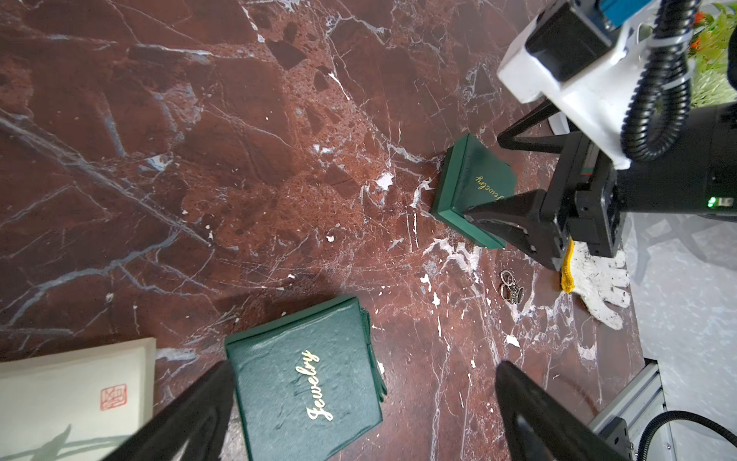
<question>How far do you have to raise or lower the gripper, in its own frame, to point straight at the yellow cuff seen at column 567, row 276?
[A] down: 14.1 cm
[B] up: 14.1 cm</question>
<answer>[A] down: 14.1 cm</answer>
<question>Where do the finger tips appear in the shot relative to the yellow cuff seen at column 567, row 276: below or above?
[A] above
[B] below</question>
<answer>[B] below</answer>
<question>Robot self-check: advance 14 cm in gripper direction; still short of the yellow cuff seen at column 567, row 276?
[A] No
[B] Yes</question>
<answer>[B] Yes</answer>
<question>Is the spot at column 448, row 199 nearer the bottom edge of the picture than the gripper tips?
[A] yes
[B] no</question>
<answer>[B] no</answer>
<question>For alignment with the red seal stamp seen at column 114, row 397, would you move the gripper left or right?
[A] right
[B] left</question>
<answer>[B] left</answer>
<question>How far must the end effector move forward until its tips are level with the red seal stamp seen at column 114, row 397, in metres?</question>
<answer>0.009 m</answer>
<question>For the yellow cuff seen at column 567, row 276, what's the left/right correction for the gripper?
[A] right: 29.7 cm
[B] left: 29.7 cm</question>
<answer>[A] right: 29.7 cm</answer>
